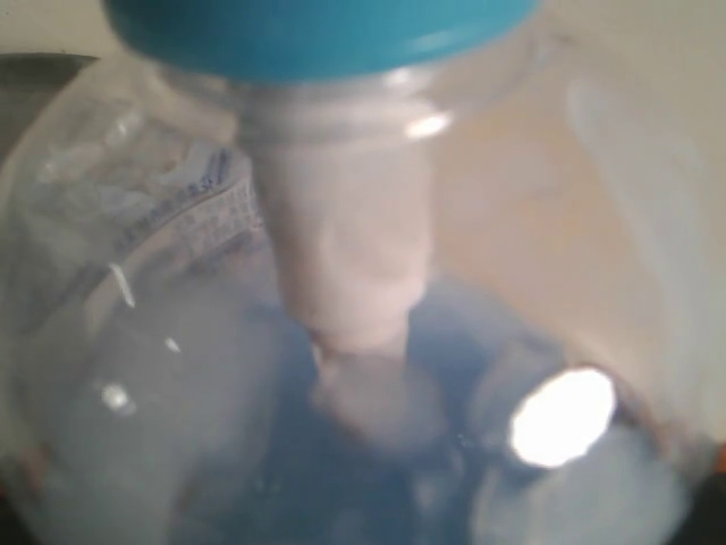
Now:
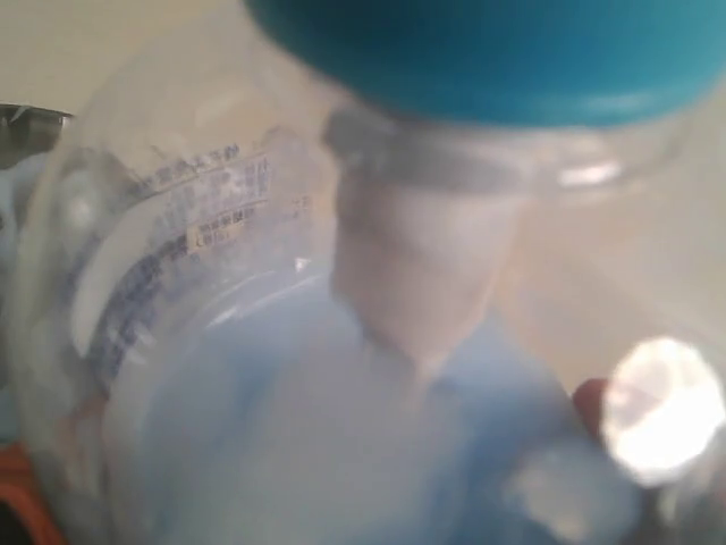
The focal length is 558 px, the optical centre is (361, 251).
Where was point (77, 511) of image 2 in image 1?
on the gripper
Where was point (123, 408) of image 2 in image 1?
on the gripper
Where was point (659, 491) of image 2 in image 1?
on the gripper
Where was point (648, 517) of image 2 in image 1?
on the gripper
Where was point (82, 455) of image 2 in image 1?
on the gripper
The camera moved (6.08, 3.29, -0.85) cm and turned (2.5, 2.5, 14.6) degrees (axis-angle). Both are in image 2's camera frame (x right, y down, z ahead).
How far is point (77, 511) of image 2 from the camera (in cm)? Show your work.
Match in image 1: it moves with the camera, so can't triangulate
Depth ≈ 7.5 cm
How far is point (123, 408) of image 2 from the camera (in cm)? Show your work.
Match in image 1: it moves with the camera, so can't triangulate
Depth ≈ 9.5 cm
